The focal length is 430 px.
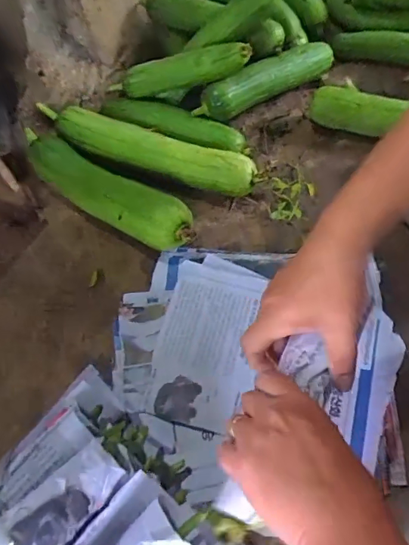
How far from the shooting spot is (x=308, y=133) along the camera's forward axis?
71.7 cm

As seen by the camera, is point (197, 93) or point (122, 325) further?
point (197, 93)

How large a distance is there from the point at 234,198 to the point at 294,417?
0.42 metres

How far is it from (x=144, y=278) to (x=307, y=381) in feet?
1.11

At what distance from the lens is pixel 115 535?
1.112ft

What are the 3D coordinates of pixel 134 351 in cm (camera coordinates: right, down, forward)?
(-8.7, 9.8, 53.9)

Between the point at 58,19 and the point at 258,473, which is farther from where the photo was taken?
the point at 58,19

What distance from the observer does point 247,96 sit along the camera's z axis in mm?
666

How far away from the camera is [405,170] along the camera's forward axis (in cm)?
30.3

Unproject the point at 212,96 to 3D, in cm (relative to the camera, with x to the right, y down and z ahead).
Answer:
(1.2, -26.3, 65.2)

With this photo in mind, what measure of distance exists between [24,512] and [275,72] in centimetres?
64.9

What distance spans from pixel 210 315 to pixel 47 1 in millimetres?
562

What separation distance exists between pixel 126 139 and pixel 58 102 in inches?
7.84

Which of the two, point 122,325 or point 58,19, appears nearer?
point 122,325

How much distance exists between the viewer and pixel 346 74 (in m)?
0.76

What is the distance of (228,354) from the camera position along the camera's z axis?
0.53m

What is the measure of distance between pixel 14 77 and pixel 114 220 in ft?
1.52

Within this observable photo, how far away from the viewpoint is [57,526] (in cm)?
31.1

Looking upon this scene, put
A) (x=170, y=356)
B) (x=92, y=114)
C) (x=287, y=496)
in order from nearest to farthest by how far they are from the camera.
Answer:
(x=287, y=496) → (x=170, y=356) → (x=92, y=114)

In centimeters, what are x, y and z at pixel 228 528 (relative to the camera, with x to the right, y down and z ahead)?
(1.6, 16.9, 28.8)

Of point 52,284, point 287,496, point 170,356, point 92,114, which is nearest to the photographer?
point 287,496

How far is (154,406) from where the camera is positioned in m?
0.51

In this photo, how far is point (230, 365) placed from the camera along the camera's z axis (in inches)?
20.60
